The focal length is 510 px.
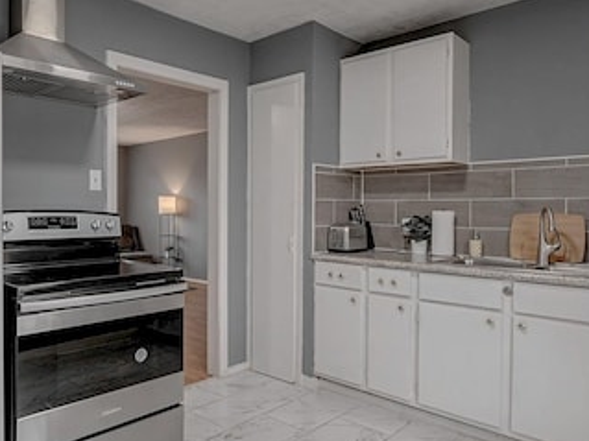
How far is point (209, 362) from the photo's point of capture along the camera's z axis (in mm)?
3720

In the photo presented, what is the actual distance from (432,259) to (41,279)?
7.73 ft

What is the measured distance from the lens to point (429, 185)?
367 cm

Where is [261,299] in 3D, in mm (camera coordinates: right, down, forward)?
(-264, 580, 3737)

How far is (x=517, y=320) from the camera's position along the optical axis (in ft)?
8.82

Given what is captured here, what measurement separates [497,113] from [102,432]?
2906 mm

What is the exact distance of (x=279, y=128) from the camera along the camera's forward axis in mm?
3633

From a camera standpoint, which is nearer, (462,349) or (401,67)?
(462,349)

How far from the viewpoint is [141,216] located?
362 inches

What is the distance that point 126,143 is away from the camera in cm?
899

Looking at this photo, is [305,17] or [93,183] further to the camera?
[305,17]

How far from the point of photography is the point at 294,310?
3.56 m

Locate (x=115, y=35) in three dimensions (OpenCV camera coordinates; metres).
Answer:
(-1.07, -1.09, 2.88)

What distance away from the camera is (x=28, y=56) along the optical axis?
2011 millimetres

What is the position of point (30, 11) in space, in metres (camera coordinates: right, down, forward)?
(-1.28, -1.01, 2.30)

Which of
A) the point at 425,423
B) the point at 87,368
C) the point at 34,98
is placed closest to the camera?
the point at 87,368

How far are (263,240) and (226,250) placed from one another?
28 cm

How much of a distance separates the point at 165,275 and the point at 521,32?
260cm

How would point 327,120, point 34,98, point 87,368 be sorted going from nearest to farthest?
point 87,368, point 34,98, point 327,120

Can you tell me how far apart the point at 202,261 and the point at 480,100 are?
18.5 feet

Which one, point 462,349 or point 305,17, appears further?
point 305,17

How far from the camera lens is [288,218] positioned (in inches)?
141

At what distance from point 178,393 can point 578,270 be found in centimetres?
215
